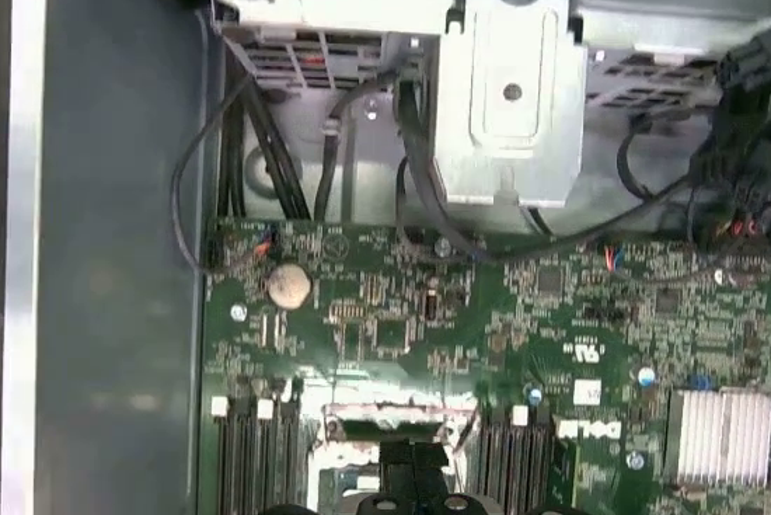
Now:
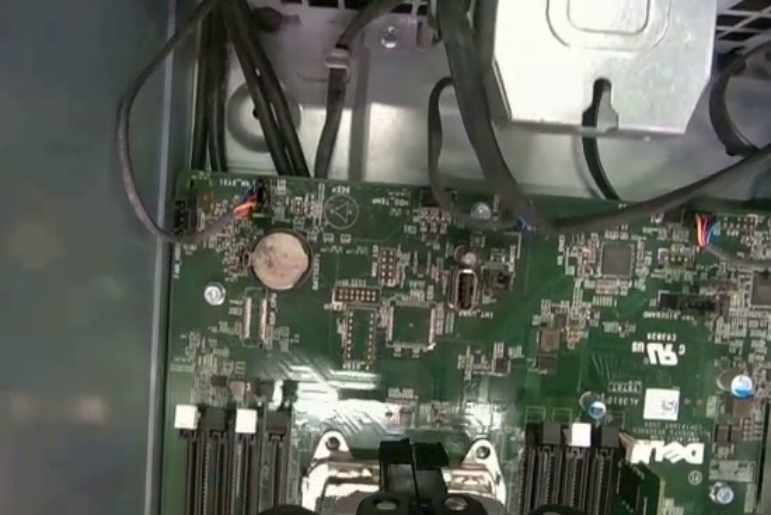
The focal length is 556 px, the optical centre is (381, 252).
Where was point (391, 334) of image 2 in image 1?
[376, 341]
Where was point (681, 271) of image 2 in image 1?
[600, 288]
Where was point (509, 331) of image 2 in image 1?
[467, 337]
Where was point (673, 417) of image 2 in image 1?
[596, 402]
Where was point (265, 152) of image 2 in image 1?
[275, 199]
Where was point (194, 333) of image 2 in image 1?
[222, 342]
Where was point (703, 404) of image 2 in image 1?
[619, 392]
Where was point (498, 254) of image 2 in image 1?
[457, 278]
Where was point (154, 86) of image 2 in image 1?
[193, 159]
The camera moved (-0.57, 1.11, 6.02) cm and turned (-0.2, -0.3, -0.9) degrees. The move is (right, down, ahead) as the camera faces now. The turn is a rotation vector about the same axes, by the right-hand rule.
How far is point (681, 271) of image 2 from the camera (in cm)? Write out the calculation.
In image 1: (600, 288)
Lens distortion: small
Corrected for the turn = (600, 288) rotated by (0.2, 0.3, 0.9) degrees = (603, 290)
Disparity in x = 603 - 681 = -78 px
Pixels from centre = 603 - 381 = 222 px
Depth = (focal length * move right - pixels from centre * move ahead) / disparity = (556 * (-0.57) - 222 * 6.02) / (-78) = (-316.92 - 1336.44) / (-78) = -1653.36 / (-78) = 21.2 cm
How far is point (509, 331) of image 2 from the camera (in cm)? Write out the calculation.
In image 1: (467, 337)
Lens distortion: small
Corrected for the turn = (467, 337) rotated by (0.2, 0.3, 0.9) degrees = (469, 336)
Disparity in x = 469 - 509 = -40 px
Pixels from centre = 469 - 381 = 88 px
Depth = (focal length * move right - pixels from centre * move ahead) / disparity = (556 * (-0.57) - 88 * 6.02) / (-40) = (-316.92 - 529.76) / (-40) = -846.68 / (-40) = 21.2 cm
